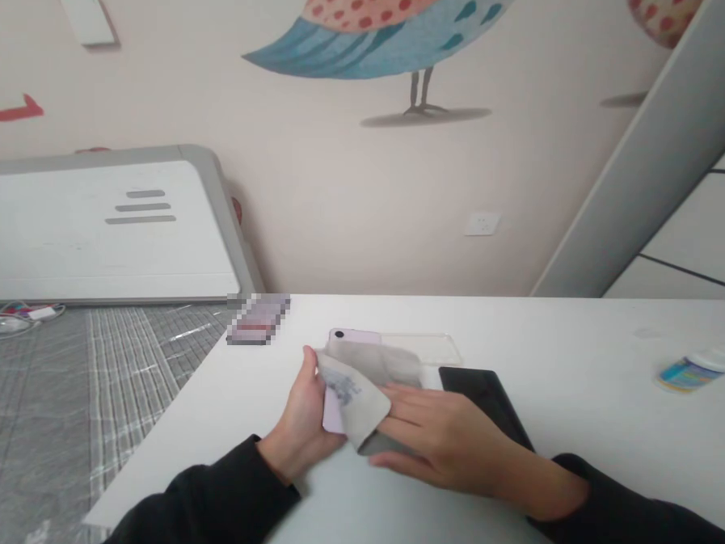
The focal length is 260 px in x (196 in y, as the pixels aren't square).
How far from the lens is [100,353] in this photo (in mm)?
582

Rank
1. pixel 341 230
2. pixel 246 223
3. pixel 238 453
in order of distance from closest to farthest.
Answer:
pixel 238 453, pixel 246 223, pixel 341 230

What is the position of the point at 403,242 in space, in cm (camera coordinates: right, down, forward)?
(14.2, -14.1, 97.5)

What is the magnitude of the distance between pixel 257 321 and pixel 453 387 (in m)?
0.342

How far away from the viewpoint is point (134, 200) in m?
0.579

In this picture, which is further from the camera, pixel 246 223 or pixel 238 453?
pixel 246 223

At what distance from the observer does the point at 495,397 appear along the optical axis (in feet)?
1.135

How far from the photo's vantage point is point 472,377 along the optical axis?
0.371 meters

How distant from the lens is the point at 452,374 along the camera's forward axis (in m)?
0.374

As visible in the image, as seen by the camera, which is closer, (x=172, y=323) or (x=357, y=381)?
(x=357, y=381)

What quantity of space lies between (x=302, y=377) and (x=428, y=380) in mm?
186

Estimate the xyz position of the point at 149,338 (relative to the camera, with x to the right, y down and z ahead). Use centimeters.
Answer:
(-60.6, 25.1, 63.8)

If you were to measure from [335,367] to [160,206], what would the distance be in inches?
27.18

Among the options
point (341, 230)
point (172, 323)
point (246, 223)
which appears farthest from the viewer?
point (341, 230)

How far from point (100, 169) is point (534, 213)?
4.310 feet

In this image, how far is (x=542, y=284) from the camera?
1011 mm

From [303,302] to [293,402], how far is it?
11.60 inches

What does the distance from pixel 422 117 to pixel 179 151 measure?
59.4 centimetres

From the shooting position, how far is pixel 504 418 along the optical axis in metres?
0.324

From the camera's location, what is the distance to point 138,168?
0.548 m

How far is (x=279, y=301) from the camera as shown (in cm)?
52.3

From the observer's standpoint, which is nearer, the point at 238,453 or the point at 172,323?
the point at 238,453

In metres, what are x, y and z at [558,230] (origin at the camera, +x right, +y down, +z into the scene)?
(0.678, -0.196, 1.040)
